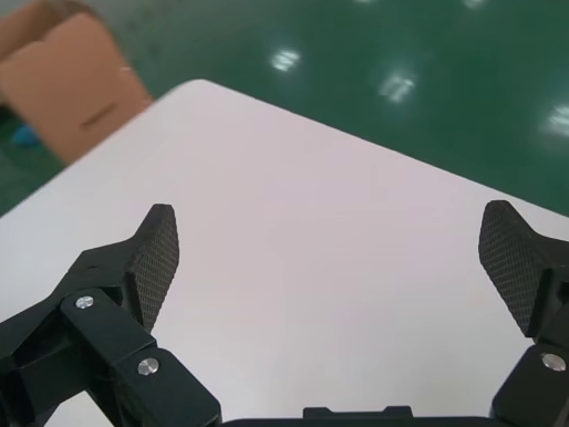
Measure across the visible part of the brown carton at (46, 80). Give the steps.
True size ≈ 26.5 cm
Endpoints: (11, 107), (108, 33)
Apparent size = √((108 - 11)² + (107 - 33)²) = 122 px
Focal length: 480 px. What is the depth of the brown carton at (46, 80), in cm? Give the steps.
Distance from the camera = focal length × true size / apparent size = 480 × 26.5 / 122 = 104.3 cm
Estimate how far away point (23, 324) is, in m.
0.095
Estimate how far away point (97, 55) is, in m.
1.106
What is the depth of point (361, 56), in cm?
188.3
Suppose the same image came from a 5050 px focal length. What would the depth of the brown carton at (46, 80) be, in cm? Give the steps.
Distance from the camera = focal length × true size / apparent size = 5050 × 26.5 / 122 = 1096.9 cm
